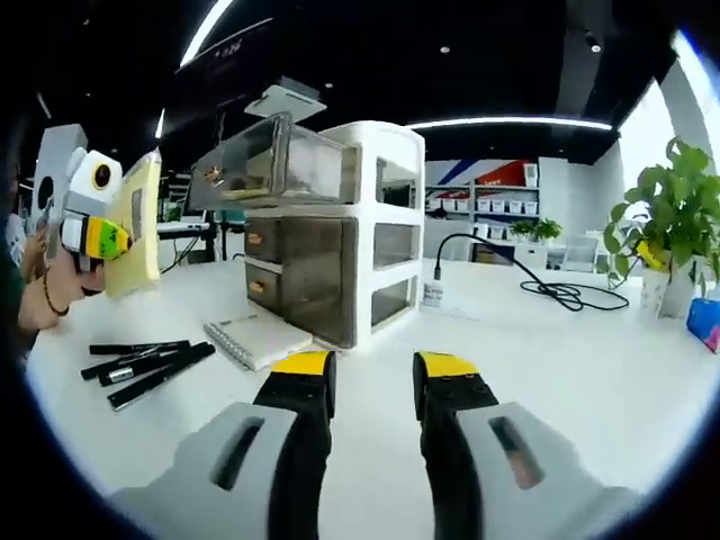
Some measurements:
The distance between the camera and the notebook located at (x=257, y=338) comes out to 0.22 meters.
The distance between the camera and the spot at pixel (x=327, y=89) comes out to 2.85 meters.
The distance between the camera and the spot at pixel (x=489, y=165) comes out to 4.44 meters.
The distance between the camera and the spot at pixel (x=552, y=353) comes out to 0.19 meters.
